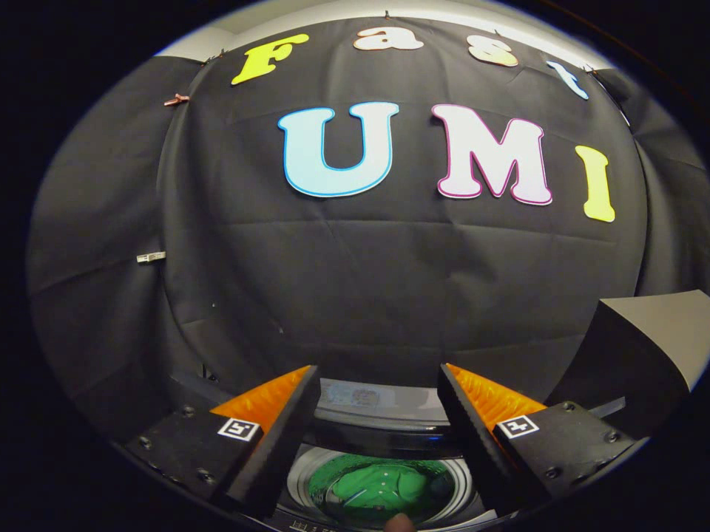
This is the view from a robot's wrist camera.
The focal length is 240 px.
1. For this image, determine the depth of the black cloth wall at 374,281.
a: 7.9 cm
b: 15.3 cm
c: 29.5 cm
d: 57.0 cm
d
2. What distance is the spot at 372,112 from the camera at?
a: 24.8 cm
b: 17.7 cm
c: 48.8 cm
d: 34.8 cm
c
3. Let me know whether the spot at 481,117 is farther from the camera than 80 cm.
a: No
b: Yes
a
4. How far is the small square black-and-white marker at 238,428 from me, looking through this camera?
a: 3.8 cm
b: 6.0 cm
b
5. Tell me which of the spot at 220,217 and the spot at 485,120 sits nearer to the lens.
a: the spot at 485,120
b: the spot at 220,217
a
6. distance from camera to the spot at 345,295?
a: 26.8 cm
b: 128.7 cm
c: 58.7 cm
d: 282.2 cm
c
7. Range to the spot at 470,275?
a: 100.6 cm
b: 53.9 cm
b
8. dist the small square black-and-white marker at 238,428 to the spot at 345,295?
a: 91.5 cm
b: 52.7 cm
b
